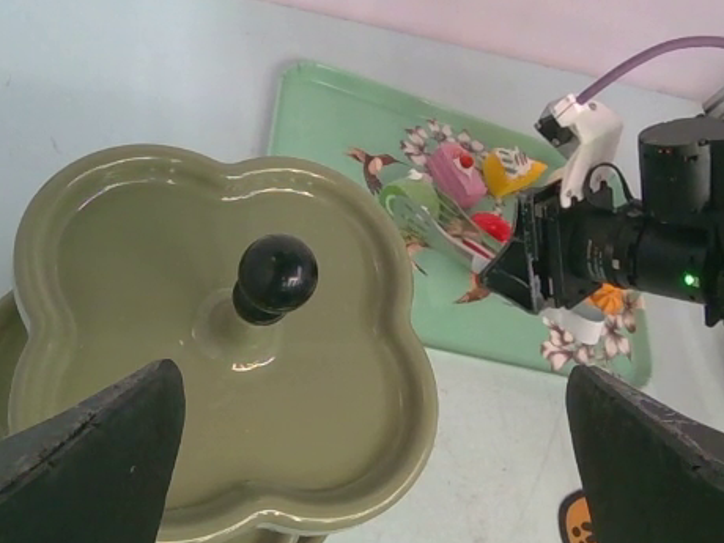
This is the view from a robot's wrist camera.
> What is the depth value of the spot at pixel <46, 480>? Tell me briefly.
It's about 0.087 meters away.
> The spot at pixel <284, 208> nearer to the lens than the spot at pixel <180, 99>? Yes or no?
yes
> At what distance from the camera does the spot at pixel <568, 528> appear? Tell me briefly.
The camera is 0.616 meters from the spot at pixel <568, 528>.
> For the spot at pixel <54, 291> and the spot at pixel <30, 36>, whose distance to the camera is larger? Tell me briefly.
The spot at pixel <30, 36> sits farther back.
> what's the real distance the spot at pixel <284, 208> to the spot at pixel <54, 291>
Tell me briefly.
Roughly 0.115 meters.
